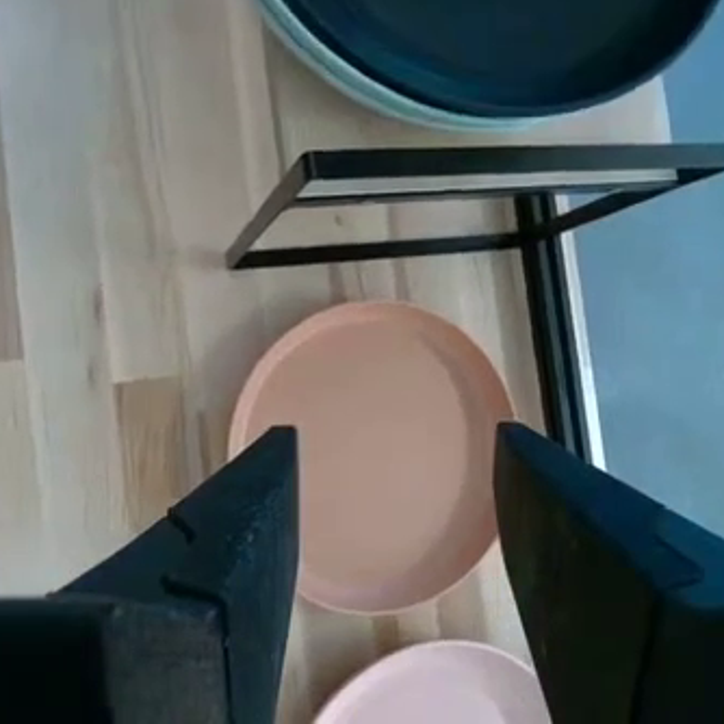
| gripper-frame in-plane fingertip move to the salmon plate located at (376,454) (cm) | 1.3 right, 16.8 down |
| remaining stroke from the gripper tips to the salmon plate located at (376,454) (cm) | 28.9 |
